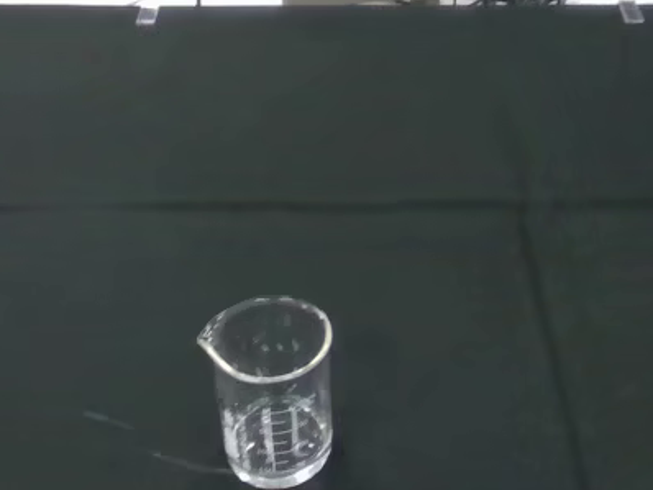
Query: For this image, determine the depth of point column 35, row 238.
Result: 77.4 centimeters
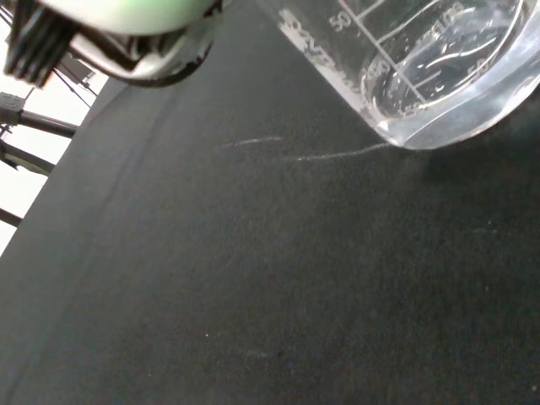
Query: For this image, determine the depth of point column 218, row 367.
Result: 17.9 centimeters
